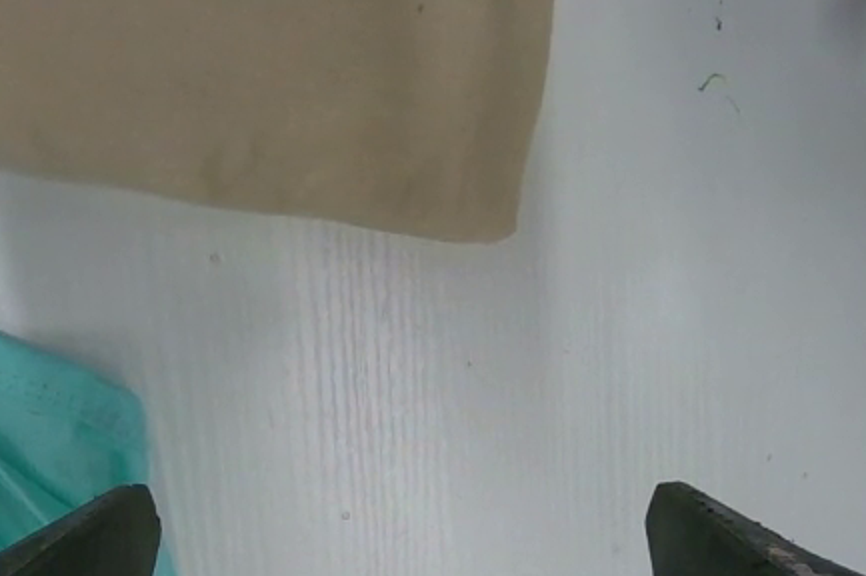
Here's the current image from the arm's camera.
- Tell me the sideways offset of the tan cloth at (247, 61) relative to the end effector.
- Just about 3.7 centimetres to the left.
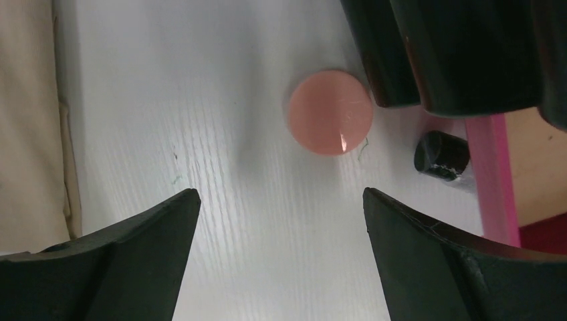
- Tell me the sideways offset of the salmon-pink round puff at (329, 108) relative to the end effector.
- Just about 3.2 centimetres to the right.
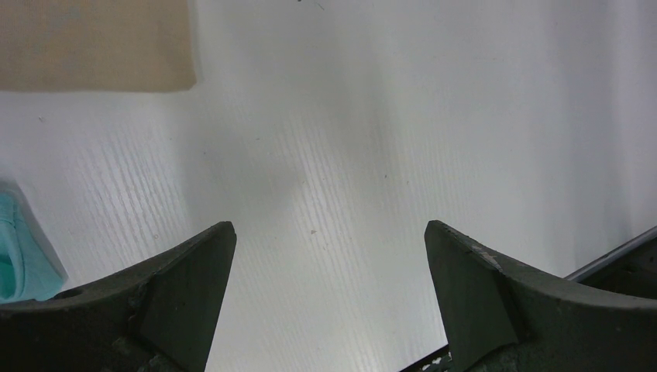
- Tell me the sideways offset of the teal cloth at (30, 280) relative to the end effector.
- Just about 15.6 centimetres to the left.
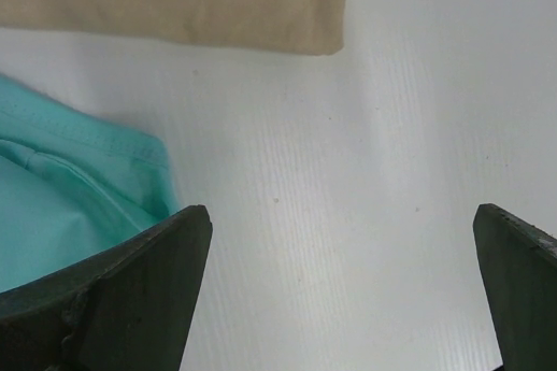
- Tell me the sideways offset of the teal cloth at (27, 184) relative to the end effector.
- Just about 14.0 centimetres to the left.
